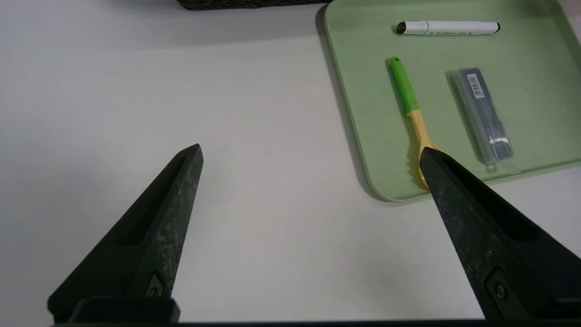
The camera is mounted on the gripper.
Estimate the camera's range to the spot at pixel (36, 159).
[a] 14 cm
[b] 28 cm

b

How far back from the lens is the spot at pixel (113, 271)?
[a] 13 cm
[b] 25 cm
[c] 7 cm
[d] 49 cm

c

i need the depth for the spot at pixel (37, 49)
[a] 14 cm
[b] 10 cm
[c] 21 cm
[d] 31 cm

d

Which is the more faraway one, the spot at pixel (501, 161) or the spot at pixel (554, 81)?
[a] the spot at pixel (554, 81)
[b] the spot at pixel (501, 161)

a

60 cm: is the spot at pixel (50, 76) farther than that from the camera?
[a] Yes
[b] No

b

From the camera, how far is the spot at pixel (291, 246)?
[a] 29 cm
[b] 123 cm
[c] 76 cm
[d] 47 cm

a

